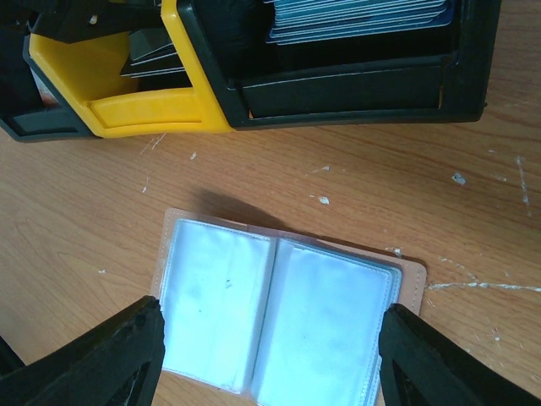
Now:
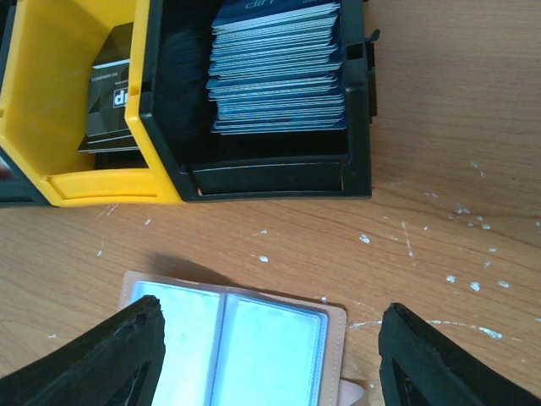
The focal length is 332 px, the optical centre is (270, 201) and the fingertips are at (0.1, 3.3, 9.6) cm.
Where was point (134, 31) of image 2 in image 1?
out of view
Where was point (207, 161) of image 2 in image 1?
[261, 74]
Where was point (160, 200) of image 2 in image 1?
[204, 126]
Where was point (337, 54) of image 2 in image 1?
out of view
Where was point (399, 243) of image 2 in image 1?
[509, 185]
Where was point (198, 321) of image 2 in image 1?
[244, 267]
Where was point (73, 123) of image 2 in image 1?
[116, 45]
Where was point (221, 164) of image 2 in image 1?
[278, 77]
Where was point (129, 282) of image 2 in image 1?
[171, 220]
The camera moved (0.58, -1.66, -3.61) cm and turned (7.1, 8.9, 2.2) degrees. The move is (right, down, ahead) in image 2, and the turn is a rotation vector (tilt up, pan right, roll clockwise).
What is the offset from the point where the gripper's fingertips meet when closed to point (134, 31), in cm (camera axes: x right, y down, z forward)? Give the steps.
In image 1: out of view, so can't triangulate
Depth by eye ~ 19.2 cm
Right of the camera = (x - centre x) * depth / focal length = (134 - 270) * 19.2 / 332 = -7.9 cm
Down from the camera = (y - centre y) * depth / focal length = (31 - 201) * 19.2 / 332 = -9.8 cm
From the fingertips = (right, down, depth) - fingertips = (-7.9, -9.8, 19.2) - (0.1, 3.3, 9.6) = (-8.0, -13.1, 9.6) cm
Between the fingers? no
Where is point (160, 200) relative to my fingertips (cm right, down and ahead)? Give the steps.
In image 1: (204, 126)
Lens distortion: small
Corrected for the turn = (204, 126) rotated by (-7.1, -8.9, -2.2) degrees = (148, 170)
Disparity in y = 170 - 200 = -30 px
Pixels from centre = 170 - 201 = -31 px
Depth = (focal length * move down - pixels from centre * move ahead) / disparity = (332 * (-1.66) - (-31) * (-3.61)) / (-30) = (-551.12 - 111.91) / (-30) = -663.03 / (-30) = 22.1 cm
Right of the camera = (x - centre x) * depth / focal length = (160 - 270) * 22.1 / 332 = -7.3 cm
Down from the camera = (y - centre y) * depth / focal length = (200 - 201) * 22.1 / 332 = -0.1 cm
From the fingertips = (right, down, depth) - fingertips = (-7.3, -0.1, 22.1) - (0.1, 3.3, 9.6) = (-7.4, -3.4, 12.5) cm
Between the fingers? no
